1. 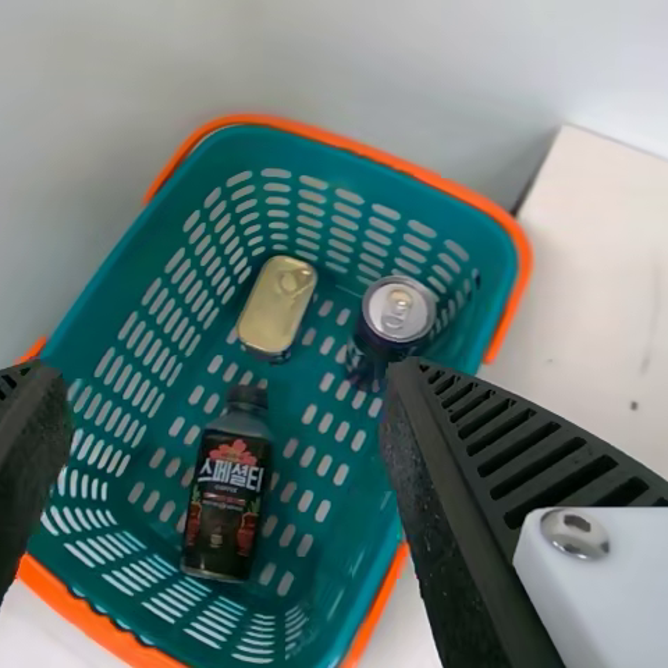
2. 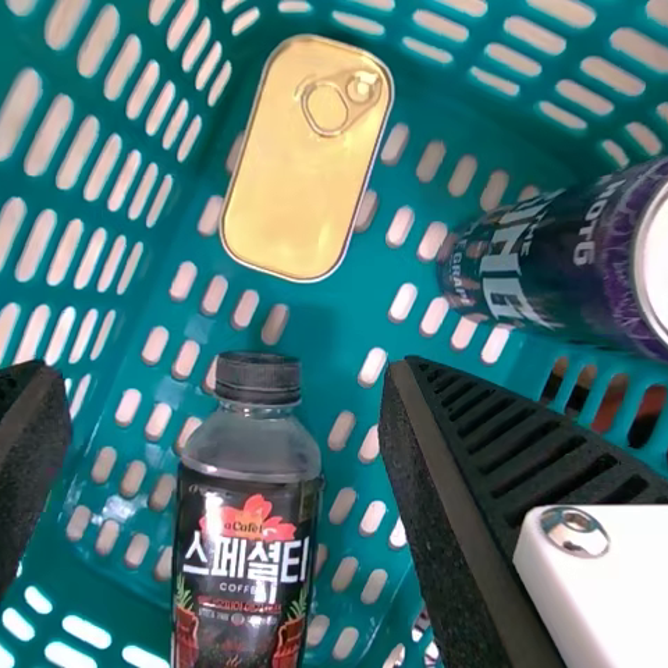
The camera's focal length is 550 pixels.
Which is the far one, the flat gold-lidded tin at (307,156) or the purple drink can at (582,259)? flat gold-lidded tin
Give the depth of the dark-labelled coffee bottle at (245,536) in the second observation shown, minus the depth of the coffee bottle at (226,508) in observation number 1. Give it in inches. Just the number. -8.7
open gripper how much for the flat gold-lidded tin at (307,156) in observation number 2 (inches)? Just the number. 2.2
